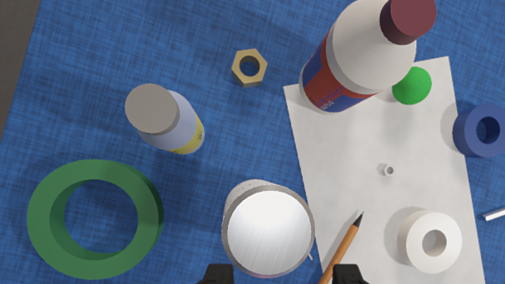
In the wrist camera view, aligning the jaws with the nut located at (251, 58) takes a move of 3.2 cm to the left and 9.5 cm up.
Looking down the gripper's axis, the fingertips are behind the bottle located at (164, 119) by 9.0 cm.
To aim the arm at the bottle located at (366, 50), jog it 5.7 cm to the right and 9.3 cm up.
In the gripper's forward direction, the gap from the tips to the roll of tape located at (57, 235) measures 14.7 cm.
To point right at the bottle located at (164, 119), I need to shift 7.3 cm to the left and 5.1 cm up.
